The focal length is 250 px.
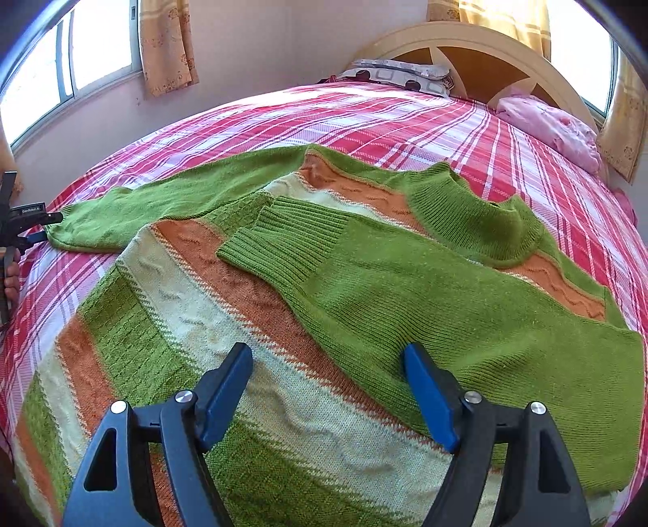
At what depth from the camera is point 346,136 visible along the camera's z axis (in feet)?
1.018

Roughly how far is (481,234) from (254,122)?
0.430 metres

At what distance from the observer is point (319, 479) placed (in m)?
0.072

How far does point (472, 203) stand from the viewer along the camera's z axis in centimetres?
15.8

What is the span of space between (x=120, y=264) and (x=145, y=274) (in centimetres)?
2.6

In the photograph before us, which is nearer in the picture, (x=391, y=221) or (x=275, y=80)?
(x=391, y=221)

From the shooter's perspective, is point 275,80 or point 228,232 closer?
point 228,232

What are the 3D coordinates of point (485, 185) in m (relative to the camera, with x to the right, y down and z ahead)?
(0.187, -0.110, 0.234)

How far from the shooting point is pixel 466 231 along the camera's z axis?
0.160 meters

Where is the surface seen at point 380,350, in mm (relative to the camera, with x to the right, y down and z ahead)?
(25, 32, 110)

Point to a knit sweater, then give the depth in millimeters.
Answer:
(251, 308), 127 millimeters

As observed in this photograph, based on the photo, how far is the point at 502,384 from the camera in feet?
0.300

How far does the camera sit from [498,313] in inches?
4.57

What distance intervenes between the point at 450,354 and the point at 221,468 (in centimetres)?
11.6

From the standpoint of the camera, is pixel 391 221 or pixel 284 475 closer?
pixel 284 475

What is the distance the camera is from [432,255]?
0.144m

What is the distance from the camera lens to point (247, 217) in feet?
0.593

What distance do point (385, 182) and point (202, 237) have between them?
0.544 feet

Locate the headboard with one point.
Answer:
(478, 53)
